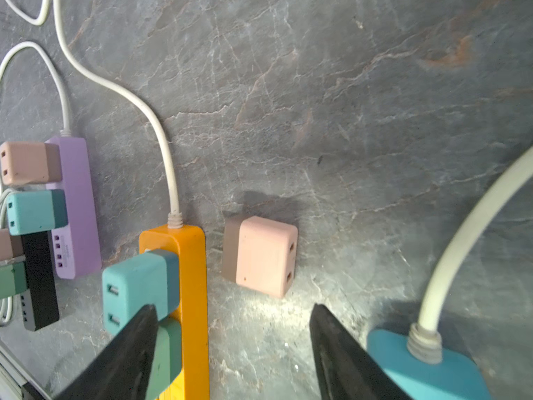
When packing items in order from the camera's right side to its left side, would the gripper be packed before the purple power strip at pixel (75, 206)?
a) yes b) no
a
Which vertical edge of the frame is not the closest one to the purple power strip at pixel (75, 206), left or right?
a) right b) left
a
